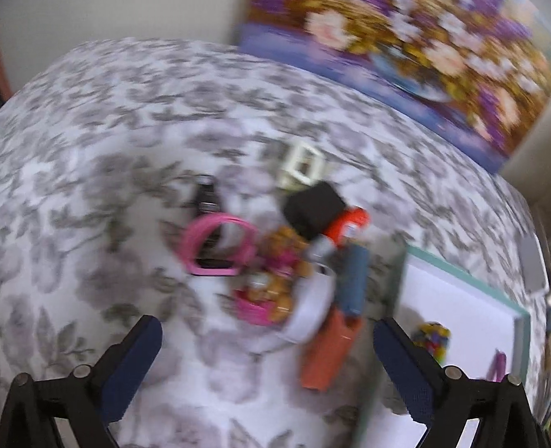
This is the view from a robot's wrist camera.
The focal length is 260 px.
what is distance between the spot at pixel column 162, row 279 and the spot at pixel column 229, row 371
(Unit: centimeters) 9.4 centimeters
Distance of the spot at pixel column 191, row 177 relative to the spot at pixel column 70, row 271 in centimeters? 15.4 centimeters
Which is nearest the camera out of the spot at pixel column 191, row 177 and the spot at pixel column 305, row 30? the spot at pixel column 191, row 177
Depth to the spot at pixel column 162, row 279, please. (Unit: centimeters) 19.4 centimeters
